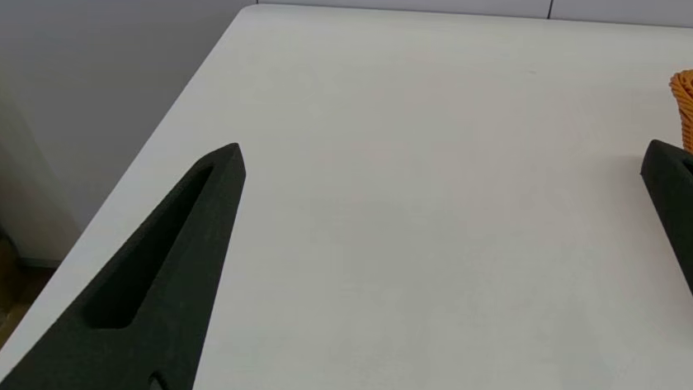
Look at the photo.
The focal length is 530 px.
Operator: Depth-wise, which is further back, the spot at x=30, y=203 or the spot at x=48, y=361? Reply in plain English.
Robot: Comparing the spot at x=30, y=203 with the spot at x=48, y=361, the object at greater depth is the spot at x=30, y=203.
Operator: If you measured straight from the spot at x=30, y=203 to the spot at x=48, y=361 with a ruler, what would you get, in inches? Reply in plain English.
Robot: The distance of the spot at x=30, y=203 from the spot at x=48, y=361 is about 45.4 inches.
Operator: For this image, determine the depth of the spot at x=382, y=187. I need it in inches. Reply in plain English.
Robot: The spot at x=382, y=187 is at a depth of 17.1 inches.
